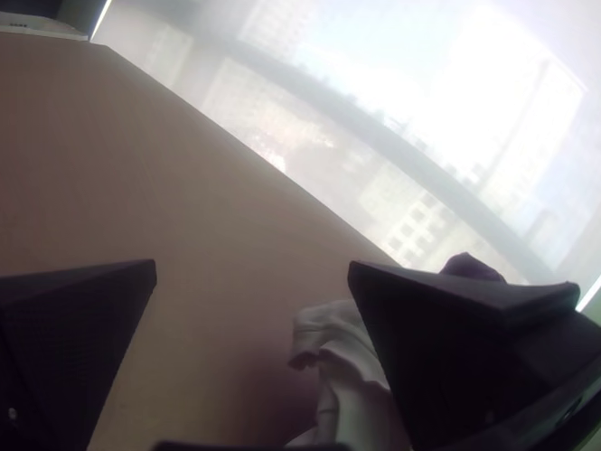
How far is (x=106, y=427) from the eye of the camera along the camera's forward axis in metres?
0.120

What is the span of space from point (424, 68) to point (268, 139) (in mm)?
408

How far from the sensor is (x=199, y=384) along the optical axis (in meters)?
0.182

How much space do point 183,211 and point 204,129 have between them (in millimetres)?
293

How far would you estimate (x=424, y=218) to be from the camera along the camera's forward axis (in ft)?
2.138

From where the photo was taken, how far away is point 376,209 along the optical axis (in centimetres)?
68.5

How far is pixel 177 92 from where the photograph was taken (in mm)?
800

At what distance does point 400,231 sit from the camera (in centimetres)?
67.6

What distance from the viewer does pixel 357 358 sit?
17.5 centimetres

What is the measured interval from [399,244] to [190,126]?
0.512 meters

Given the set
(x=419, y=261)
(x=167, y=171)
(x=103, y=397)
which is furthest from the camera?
(x=419, y=261)

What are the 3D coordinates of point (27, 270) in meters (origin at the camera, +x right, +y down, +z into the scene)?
(-0.185, 0.039, 0.152)

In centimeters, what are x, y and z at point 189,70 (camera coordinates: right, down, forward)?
(-31.2, -44.3, 77.2)

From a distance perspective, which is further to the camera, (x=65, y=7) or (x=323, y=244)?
(x=65, y=7)

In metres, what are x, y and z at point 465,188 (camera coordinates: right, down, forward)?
(0.362, -0.069, 0.604)

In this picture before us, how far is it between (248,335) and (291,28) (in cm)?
69.3

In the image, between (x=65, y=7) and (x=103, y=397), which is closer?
(x=103, y=397)

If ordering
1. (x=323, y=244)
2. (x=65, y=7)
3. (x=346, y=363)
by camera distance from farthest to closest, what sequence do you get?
1. (x=65, y=7)
2. (x=323, y=244)
3. (x=346, y=363)

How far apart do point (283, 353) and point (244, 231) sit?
0.162m

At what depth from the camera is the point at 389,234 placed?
0.686m

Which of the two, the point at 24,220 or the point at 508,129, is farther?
the point at 508,129

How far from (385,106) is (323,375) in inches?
23.28

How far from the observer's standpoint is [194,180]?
0.387 m
